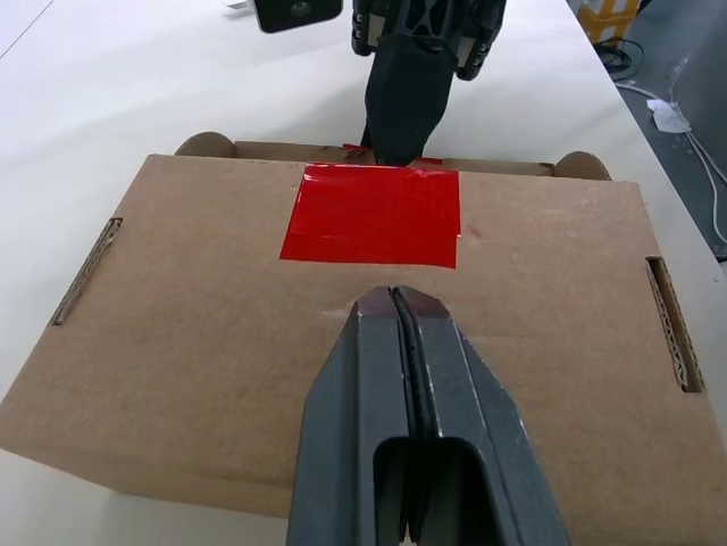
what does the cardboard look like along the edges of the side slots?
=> the cut edges show wavy corrugated ridges.
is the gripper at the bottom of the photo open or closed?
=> it looks closed, with its two fingers pressed together at the tip.
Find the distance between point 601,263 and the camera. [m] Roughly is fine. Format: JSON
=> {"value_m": 0.11}
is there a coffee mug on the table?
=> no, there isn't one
